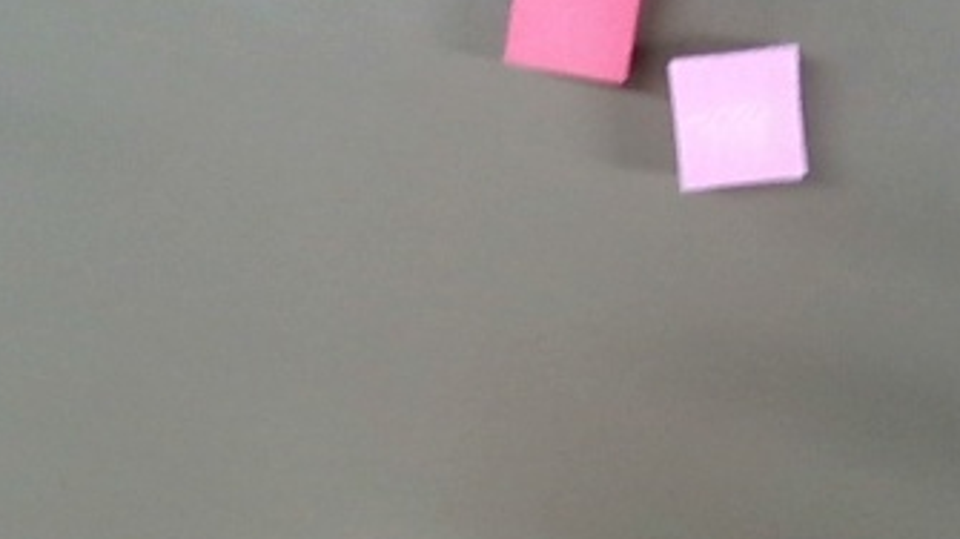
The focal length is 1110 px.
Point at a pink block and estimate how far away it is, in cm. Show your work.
Location: (577, 1)
Endpoints: (514, 0), (638, 21)
Span in the image = √((638 - 514)² + (21 - 0)²) = 126 px
Actual span ≈ 6.0 cm
Depth = focal length × actual span / span in the image = 1110 × 6.0 / 126 = 52.9 cm
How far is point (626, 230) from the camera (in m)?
0.607
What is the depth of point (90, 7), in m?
0.601
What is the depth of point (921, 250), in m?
0.600
